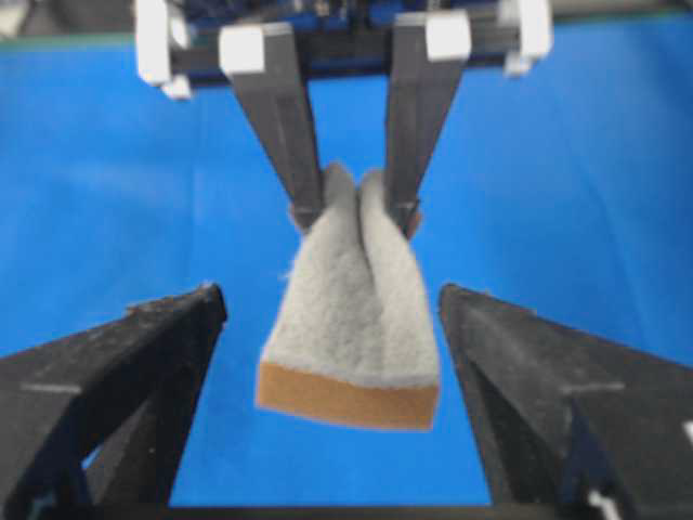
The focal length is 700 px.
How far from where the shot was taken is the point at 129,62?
0.630 m

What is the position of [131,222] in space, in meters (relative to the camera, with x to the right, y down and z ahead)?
(-0.149, -0.034, 0.500)

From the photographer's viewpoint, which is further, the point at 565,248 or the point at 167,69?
the point at 565,248

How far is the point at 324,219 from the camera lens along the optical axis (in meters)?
0.266

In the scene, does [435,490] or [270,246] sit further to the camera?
[270,246]

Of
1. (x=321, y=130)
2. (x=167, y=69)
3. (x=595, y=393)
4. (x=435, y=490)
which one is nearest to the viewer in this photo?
(x=595, y=393)

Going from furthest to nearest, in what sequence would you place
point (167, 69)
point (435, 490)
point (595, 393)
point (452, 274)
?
point (452, 274), point (435, 490), point (167, 69), point (595, 393)

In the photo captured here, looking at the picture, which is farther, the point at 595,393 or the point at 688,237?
the point at 688,237

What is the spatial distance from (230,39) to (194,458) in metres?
0.230

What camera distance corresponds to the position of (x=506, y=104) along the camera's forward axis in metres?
0.571

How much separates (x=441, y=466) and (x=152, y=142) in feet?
1.119

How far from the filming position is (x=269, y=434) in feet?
1.279

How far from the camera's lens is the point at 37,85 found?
61.4 cm

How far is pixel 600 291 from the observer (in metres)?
0.444

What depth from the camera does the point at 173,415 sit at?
0.138 meters

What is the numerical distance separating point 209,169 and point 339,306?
327mm

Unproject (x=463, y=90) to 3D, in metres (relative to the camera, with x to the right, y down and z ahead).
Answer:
(0.101, -0.149, 0.585)

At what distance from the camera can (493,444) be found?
0.134 metres

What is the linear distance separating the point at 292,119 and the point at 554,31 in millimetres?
462

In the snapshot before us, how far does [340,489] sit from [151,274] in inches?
7.72

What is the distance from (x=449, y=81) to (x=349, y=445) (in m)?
0.212

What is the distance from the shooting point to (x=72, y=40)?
65.7 cm

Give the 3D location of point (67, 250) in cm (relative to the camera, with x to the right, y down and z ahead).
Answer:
(-18.9, -1.3, 48.6)
